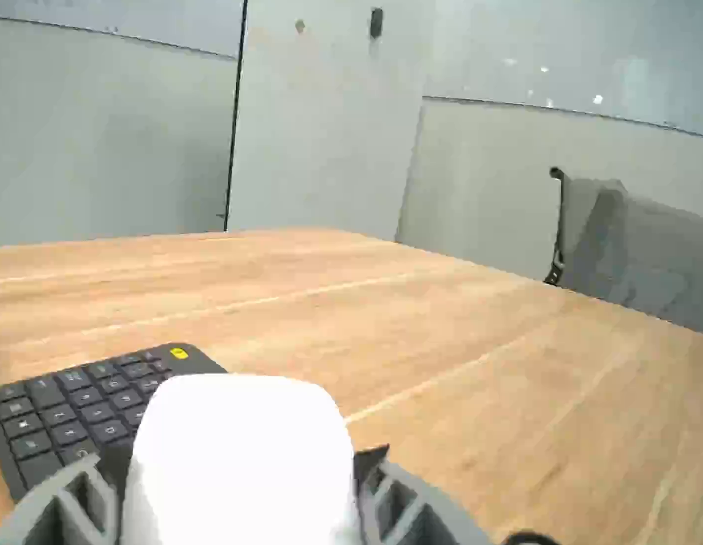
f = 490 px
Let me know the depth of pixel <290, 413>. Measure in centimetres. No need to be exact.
~11 cm
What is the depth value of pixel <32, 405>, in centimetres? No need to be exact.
~22 cm
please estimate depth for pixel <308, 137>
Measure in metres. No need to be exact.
~2.24 m
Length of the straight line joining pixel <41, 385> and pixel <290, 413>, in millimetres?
~201 mm
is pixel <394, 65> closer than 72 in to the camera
no
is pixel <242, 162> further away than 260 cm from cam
no
